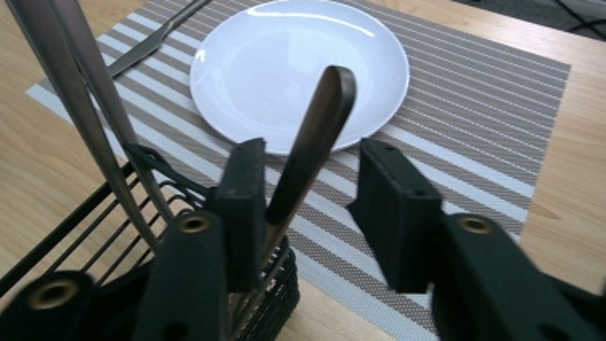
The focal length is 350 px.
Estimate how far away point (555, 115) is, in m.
0.297
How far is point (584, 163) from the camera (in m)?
0.271
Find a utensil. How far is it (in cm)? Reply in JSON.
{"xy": [143, 47], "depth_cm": 37.6}
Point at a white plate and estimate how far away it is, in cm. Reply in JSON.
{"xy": [264, 55], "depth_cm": 35.5}
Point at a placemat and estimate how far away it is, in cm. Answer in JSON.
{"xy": [471, 124], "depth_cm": 29.7}
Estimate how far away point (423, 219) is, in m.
0.073
